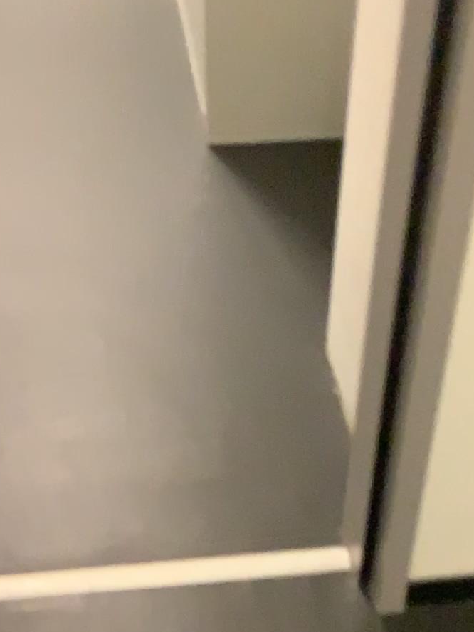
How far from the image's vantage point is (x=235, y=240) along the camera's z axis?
2169 mm

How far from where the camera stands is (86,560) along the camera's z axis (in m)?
1.48

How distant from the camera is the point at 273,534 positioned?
1.53m

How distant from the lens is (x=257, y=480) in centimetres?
162

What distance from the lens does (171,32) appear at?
303 cm

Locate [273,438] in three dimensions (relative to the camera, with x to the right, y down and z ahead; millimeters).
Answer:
(56, 186, 1694)

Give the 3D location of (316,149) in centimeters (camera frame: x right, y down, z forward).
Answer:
(17, -36, 250)

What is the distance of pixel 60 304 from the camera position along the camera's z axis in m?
1.98

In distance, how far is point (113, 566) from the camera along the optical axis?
4.83ft

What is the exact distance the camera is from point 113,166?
2.41m

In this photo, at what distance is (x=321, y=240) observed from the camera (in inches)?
86.1
